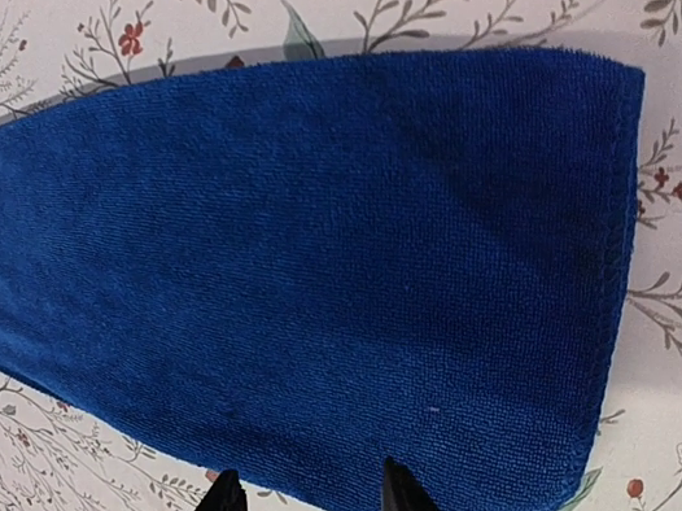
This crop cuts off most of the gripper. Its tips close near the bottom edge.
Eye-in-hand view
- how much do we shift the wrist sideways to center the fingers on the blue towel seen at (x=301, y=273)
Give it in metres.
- left 0.003m
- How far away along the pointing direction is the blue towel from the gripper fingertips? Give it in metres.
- 0.047m
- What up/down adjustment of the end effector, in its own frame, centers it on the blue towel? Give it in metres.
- up 0.032m
